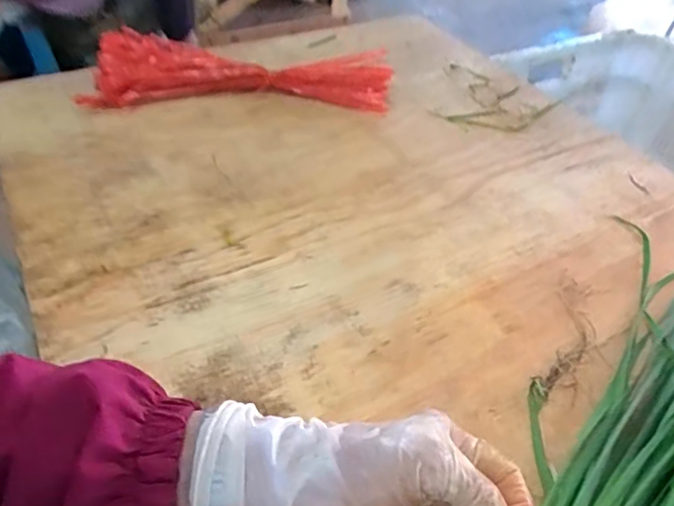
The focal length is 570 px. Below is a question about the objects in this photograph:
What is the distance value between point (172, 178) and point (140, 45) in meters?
0.223

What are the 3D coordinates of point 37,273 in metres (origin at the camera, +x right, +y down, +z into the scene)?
(-0.233, 0.016, 0.442)

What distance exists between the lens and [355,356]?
1.321 ft

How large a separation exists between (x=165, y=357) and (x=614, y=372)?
31.3 centimetres

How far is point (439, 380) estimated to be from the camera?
38.7 centimetres

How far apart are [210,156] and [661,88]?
2.884ft

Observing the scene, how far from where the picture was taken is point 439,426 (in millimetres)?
272

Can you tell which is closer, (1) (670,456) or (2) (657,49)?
(1) (670,456)

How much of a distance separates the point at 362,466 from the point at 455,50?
63.7 cm

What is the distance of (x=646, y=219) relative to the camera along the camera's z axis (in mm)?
533

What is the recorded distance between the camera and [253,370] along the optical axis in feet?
1.273

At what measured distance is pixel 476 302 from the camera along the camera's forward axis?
446 millimetres

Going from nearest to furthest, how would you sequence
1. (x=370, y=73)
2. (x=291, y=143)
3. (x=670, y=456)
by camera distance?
(x=670, y=456), (x=291, y=143), (x=370, y=73)

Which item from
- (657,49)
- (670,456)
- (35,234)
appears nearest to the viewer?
(670,456)

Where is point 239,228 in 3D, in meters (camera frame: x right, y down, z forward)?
(-0.086, -0.021, 0.499)

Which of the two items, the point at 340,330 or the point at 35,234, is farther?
the point at 35,234

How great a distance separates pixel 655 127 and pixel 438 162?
69.8 centimetres

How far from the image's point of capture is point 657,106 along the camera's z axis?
1.050 m

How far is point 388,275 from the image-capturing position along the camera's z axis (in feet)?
1.519

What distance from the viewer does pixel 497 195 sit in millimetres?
548

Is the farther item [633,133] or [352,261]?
[633,133]

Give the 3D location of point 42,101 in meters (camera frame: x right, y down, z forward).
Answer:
(-0.336, -0.173, 0.647)

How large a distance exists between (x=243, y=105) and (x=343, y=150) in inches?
5.92
